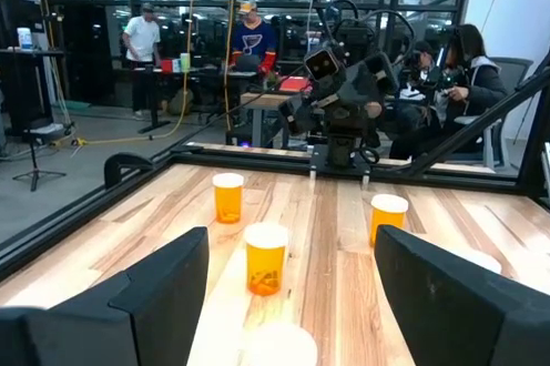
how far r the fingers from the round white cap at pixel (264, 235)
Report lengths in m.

Looks like 0.270 m.

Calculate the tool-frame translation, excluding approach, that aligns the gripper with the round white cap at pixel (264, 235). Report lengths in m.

The gripper should go 0.010 m to the left and 0.128 m down.

